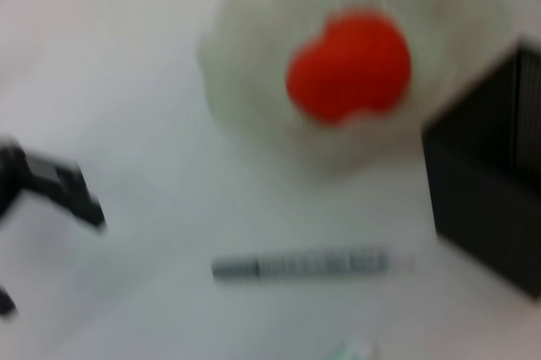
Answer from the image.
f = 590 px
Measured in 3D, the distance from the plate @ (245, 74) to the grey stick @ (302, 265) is 6.6 inches.
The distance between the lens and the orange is 15.6 inches.
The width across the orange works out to 3.3 inches.
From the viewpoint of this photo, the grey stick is 15.7 inches away.
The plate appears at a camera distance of 18.6 inches.
